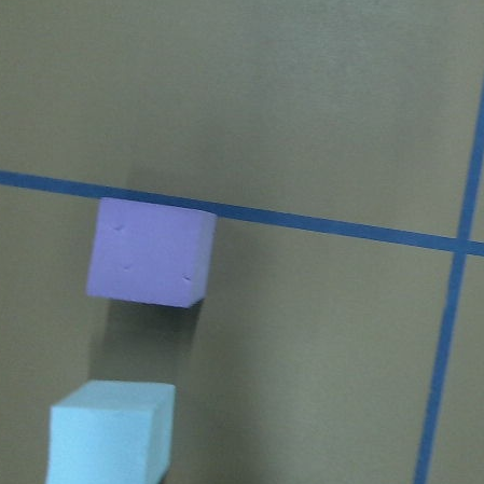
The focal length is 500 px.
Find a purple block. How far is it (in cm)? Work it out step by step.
Pixel: (152, 248)
Edge pixels: (144, 301), (157, 205)
Span in pixels = sqrt((157 - 144)**2 + (301 - 205)**2) = 97 px
True span ~ 5.4 cm
Depth = focal length * true span / span in pixels = 500 * 5.4 / 97 = 27.8 cm
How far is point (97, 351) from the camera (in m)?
0.336
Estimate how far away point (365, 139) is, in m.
0.343
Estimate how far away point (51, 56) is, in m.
0.337
